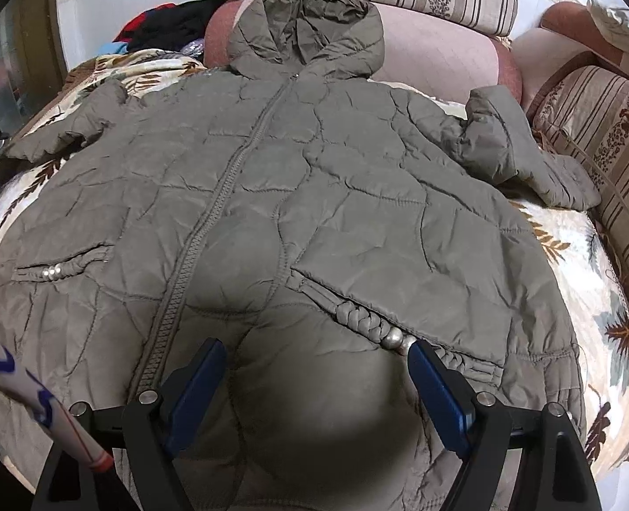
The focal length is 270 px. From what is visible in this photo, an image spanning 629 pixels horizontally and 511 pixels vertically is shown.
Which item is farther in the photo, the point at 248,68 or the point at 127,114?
the point at 248,68

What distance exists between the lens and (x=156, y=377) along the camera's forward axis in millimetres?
106

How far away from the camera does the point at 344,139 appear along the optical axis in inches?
10.12

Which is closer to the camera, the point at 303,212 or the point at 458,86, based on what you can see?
the point at 303,212

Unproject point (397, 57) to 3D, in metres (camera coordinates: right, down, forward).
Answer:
(0.179, -0.436, 0.459)

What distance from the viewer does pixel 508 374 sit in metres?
0.12

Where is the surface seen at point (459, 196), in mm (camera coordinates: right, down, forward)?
(116, -48, 192)

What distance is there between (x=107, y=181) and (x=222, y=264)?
0.16m

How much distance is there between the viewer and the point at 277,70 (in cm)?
36.7

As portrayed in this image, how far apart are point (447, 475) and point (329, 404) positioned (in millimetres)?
76

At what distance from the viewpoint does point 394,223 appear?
0.17m

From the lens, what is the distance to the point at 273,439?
0.09 metres

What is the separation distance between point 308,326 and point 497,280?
12.8 centimetres

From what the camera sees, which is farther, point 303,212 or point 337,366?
point 303,212

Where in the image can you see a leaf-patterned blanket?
[586, 299]

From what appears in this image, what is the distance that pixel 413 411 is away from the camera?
0.11 metres

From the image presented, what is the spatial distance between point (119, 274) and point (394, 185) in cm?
19.9

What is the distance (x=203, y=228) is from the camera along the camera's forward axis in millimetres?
163

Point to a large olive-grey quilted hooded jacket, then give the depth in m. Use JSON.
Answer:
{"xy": [321, 210], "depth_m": 0.174}
